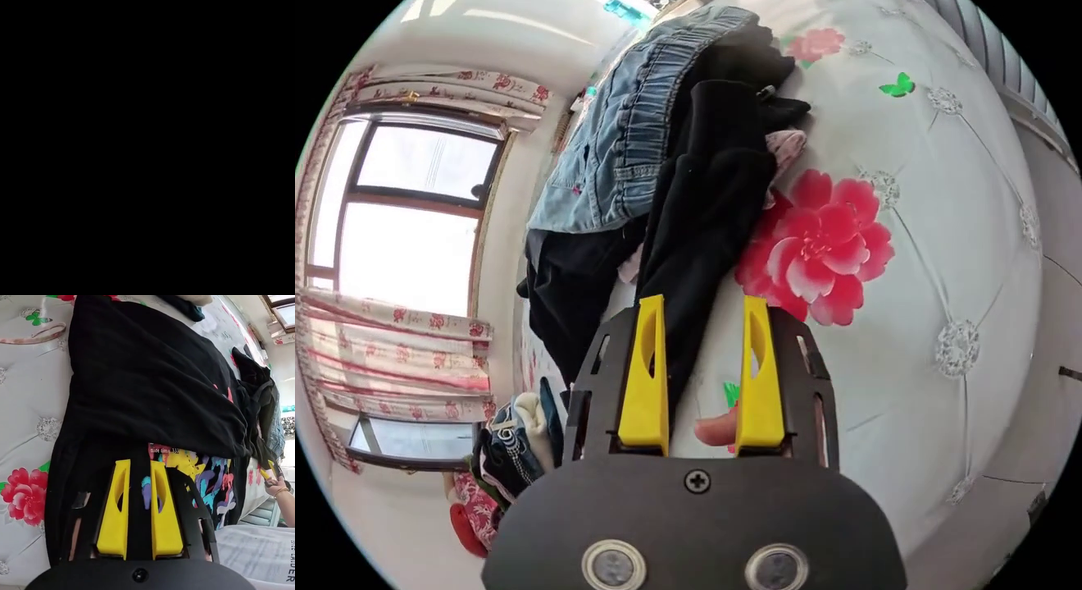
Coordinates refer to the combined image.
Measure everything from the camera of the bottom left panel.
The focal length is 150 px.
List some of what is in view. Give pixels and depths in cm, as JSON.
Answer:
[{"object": "black hoodie", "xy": [152, 379], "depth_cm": 26.8}, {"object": "bright printed panel", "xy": [204, 478], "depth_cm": 36.0}]

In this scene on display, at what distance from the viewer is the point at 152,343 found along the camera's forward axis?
10.57 inches

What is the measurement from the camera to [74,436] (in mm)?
190

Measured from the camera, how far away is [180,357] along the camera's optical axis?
299 millimetres

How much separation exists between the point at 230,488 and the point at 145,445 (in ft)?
1.12

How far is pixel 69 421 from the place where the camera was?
7.42 inches

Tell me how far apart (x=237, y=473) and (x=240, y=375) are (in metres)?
0.53

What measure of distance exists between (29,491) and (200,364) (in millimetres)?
456

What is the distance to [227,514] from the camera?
424 mm

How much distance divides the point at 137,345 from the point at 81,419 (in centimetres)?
18.3

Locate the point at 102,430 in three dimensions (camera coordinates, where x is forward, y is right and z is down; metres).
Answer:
(0.204, -0.065, -0.019)

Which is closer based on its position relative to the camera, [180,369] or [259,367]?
[180,369]

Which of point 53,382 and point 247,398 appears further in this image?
point 247,398

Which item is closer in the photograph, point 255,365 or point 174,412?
point 174,412

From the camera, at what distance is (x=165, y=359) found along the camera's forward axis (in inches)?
11.07

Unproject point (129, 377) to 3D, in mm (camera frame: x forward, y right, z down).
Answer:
(245, -31, -115)

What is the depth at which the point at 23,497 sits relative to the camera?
159mm

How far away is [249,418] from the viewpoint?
0.53 m
